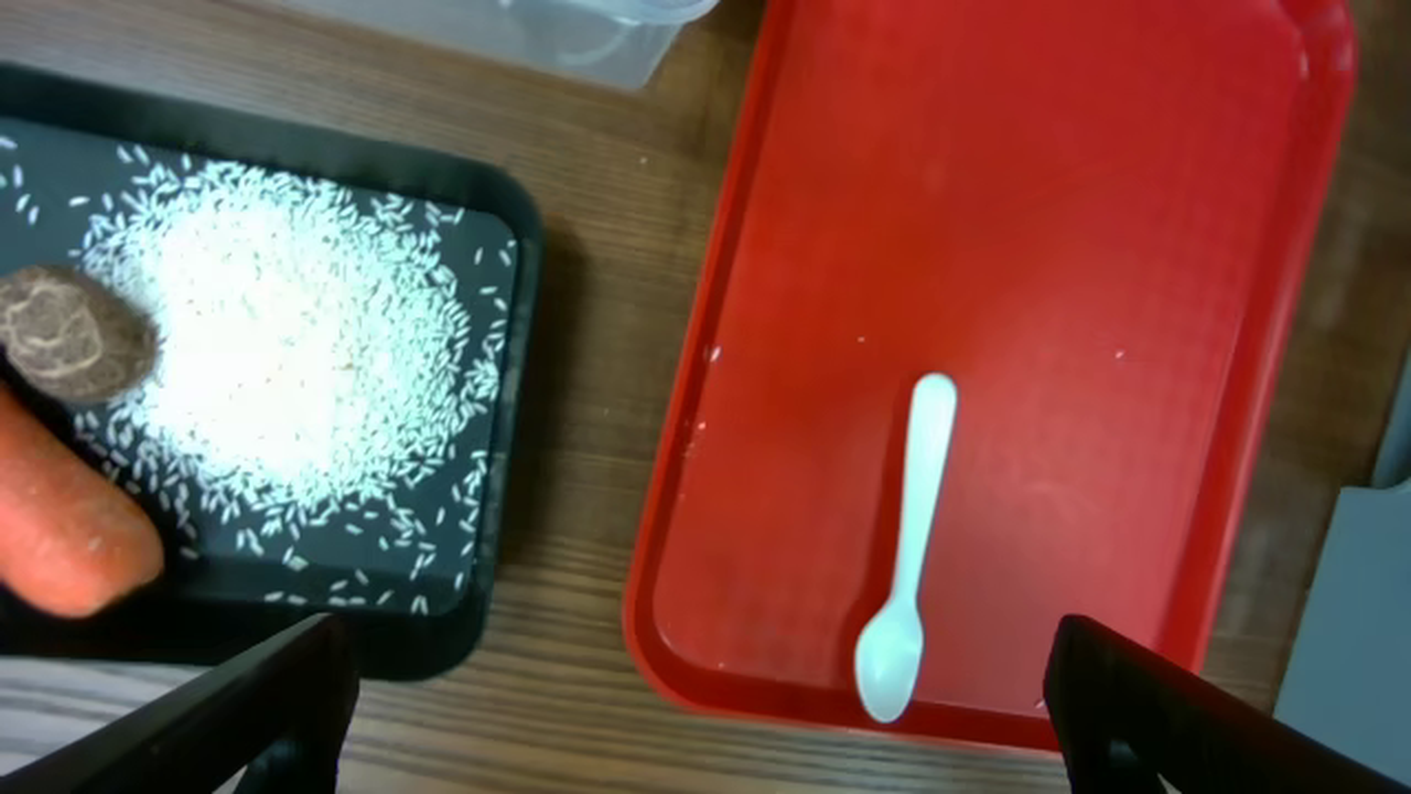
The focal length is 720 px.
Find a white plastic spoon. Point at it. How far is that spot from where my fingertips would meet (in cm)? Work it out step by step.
Where the fingertips would meet: pixel (700, 651), depth ≈ 9.5 cm
White plastic spoon: pixel (889, 642), depth ≈ 32.7 cm
Ahead = object depth − fingertip depth = 32.7 − 9.5 = 23.2 cm
Right of the fingertips ≈ 8.4 cm
Down from the fingertips ≈ 7.8 cm
Total distance = √(ahead² + right² + down²) = √(23.2² + 8.4² + 7.8²) = 25.9 cm
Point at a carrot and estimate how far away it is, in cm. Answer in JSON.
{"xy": [80, 543], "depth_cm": 23.1}
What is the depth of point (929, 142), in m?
0.326
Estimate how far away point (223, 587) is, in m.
0.273
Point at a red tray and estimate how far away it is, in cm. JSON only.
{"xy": [1026, 186], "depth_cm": 33.9}
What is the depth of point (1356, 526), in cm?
38.5
